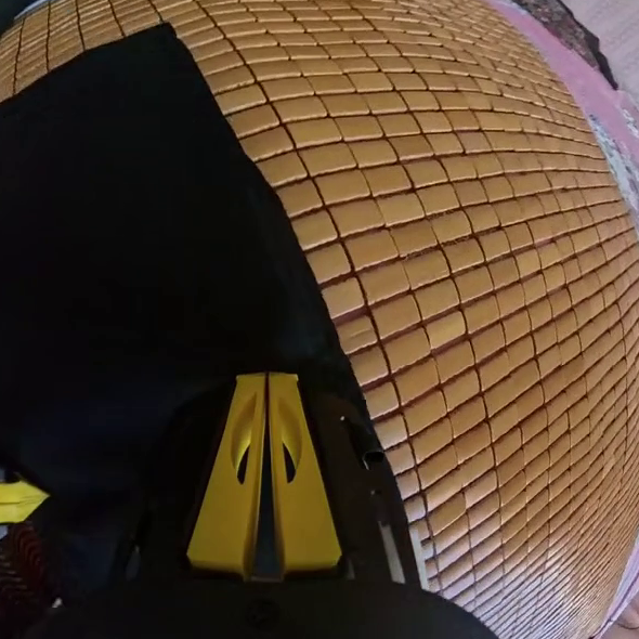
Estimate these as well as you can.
Compare pixel (315, 243) with pixel (470, 290): which one is closer to the camera?
=> pixel (315, 243)
If I'm looking through this camera, how far away is pixel (488, 150) (mm)?
=> 256
What's the camera depth reading for pixel (216, 635) (mm)?
=> 30
In the actual world, pixel (470, 290) is how far from pixel (298, 322) (mm)?
=> 142
How far would I have to move to get from pixel (315, 243) to pixel (494, 195) in a straight line (mm)?
=> 183
What's the z-distance of pixel (298, 322) from the camera (mm)?
=> 181
pixel (450, 126) further than 200 millimetres from cam
=> Yep.
